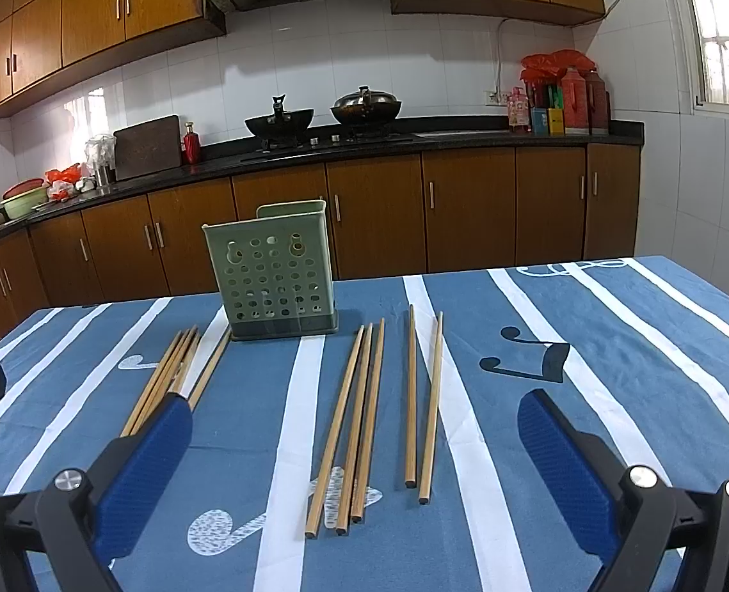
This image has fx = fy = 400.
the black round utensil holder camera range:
Black round utensil holder not visible
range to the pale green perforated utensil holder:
16.4in
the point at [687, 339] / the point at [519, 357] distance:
8.8in
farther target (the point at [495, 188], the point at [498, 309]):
The point at [495, 188]
